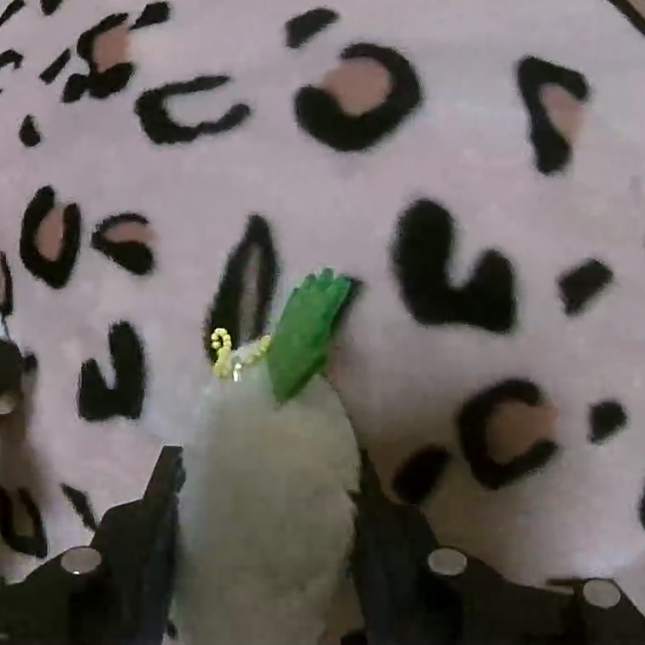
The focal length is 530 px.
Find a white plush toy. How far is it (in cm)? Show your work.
Position in the image: (264, 504)
Opposite edges: (187, 477), (357, 490)
Apparent span = √((357 - 187)² + (490 - 477)²) = 170 px
Real span ≈ 3.6 cm
Depth = focal length · real span / apparent span = 530 · 3.6 / 170 = 11.2 cm
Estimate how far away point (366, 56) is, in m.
0.14
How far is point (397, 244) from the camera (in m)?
0.14
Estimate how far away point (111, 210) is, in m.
0.17
